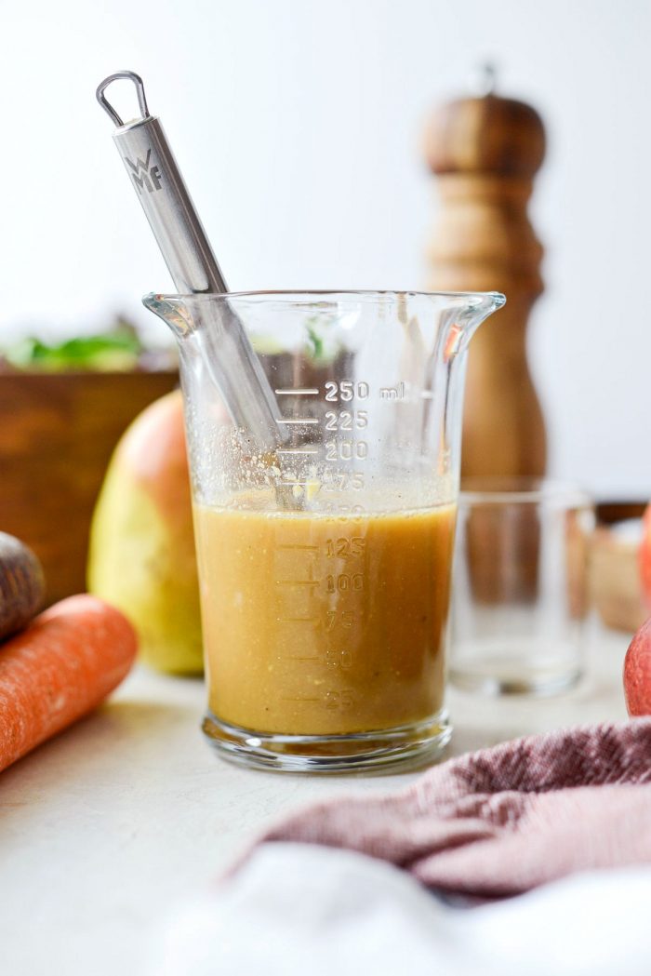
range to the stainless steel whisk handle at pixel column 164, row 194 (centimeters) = 45
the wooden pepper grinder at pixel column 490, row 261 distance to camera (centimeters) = 68
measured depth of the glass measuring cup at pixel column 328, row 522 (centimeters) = 45
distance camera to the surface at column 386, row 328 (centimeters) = 45
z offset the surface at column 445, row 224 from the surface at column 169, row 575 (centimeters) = 13
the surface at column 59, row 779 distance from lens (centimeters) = 46
